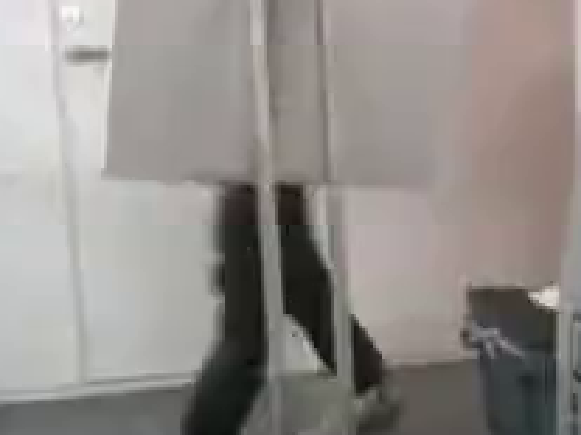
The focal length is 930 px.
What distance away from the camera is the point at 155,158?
1.476 m

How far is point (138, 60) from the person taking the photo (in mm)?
1435

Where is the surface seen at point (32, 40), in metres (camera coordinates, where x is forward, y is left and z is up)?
(3.462, 0.810, 0.560)

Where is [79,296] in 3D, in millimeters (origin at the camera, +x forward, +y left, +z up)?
(3458, 699, -283)

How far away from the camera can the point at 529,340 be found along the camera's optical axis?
5.033ft

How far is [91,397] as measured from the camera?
11.259 feet

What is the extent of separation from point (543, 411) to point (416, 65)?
2.051 feet

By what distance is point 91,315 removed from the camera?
346.3 cm

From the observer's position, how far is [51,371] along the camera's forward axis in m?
3.441

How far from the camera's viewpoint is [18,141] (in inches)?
135.81

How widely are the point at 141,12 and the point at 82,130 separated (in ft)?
6.897

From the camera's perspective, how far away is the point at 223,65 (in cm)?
148.5

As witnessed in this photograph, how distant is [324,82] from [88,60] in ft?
6.801

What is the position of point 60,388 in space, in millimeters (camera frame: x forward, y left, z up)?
(3439, 773, -600)

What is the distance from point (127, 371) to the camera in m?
3.473
